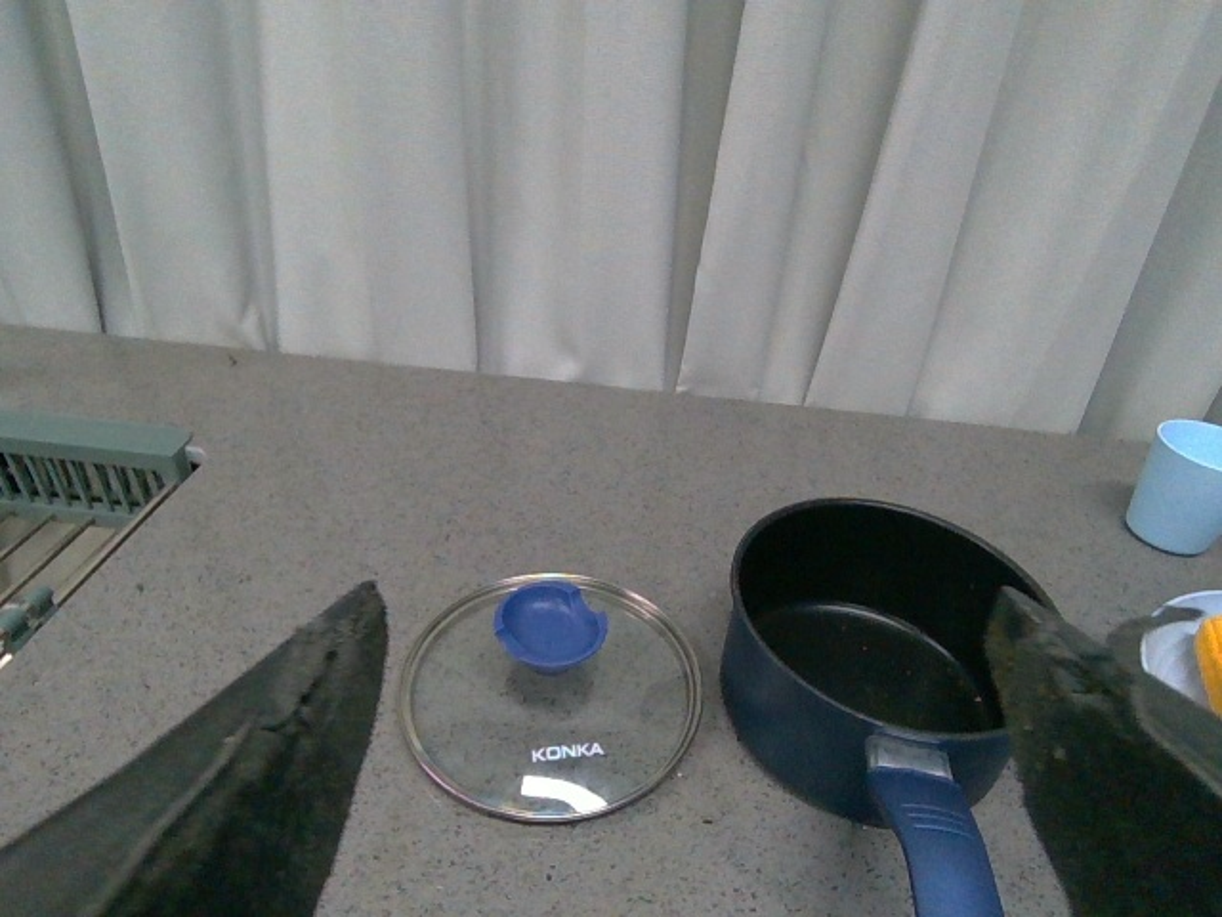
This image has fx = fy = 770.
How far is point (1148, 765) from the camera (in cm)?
7.2
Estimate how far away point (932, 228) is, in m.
0.621
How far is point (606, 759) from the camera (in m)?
0.391
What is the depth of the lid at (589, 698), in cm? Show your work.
Physical size ≈ 16.5 cm
Endpoints: (400, 698), (699, 698)
Apparent size = 699 − 400 = 299 px
Depth = focal length × physical size ÷ apparent size = 770 × 16.5 ÷ 299 = 42.5 cm
